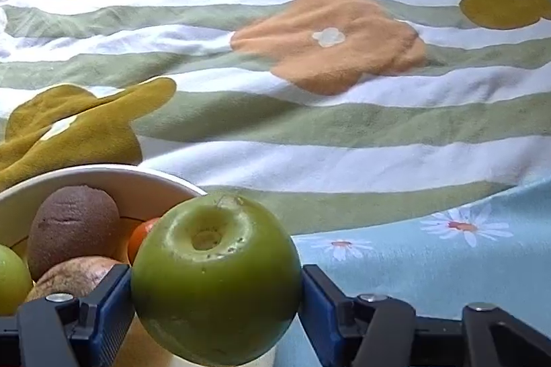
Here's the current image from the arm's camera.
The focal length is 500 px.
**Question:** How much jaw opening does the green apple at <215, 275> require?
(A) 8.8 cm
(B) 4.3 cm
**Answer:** B

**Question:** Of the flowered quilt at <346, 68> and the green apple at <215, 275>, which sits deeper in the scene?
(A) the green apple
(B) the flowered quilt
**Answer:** B

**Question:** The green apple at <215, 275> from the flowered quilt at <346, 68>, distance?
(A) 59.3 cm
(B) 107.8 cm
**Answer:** A

